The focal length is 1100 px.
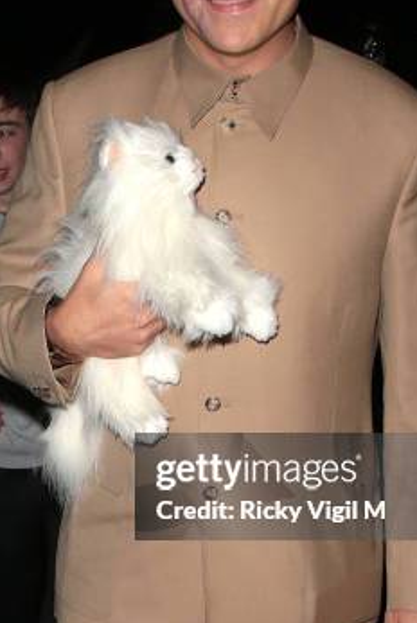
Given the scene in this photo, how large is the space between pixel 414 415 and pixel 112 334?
59 cm

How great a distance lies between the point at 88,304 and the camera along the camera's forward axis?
1.81 m

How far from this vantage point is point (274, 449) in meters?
1.97

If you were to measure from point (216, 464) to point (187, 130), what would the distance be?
60cm

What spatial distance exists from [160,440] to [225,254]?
1.20ft

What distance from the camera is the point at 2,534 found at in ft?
10.5

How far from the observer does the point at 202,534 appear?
78.5 inches

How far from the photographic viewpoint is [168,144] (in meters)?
1.81

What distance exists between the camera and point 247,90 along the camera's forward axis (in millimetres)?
1983

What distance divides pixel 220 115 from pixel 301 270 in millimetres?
316

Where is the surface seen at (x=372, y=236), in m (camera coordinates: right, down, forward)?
(0.30, -0.14, 1.98)

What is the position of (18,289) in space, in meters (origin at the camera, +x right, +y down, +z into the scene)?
(-0.35, -0.04, 2.03)

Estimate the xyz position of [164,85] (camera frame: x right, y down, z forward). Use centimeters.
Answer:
(-8, -42, 204)

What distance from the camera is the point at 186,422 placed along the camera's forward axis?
6.48 ft

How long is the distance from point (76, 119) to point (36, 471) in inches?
58.6

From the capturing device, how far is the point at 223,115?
1.98 metres

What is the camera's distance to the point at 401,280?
2.00 m

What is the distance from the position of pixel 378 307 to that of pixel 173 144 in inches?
20.7
